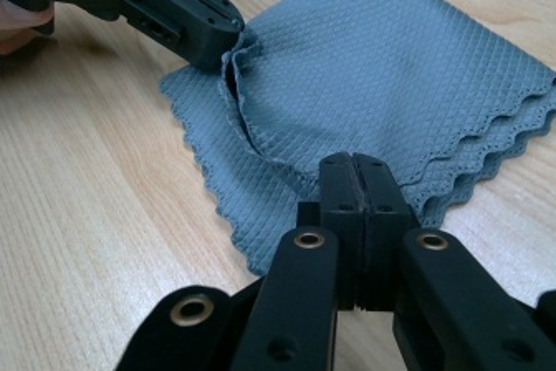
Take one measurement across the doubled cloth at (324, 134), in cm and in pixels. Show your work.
True span ~ 11.1 cm
Edge pixels: (219, 201), (490, 31)
Span in pixels = sqrt((490 - 219)**2 + (201 - 31)**2) = 320 px
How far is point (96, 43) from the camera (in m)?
0.194
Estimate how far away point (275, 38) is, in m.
0.163
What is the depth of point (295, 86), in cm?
14.8
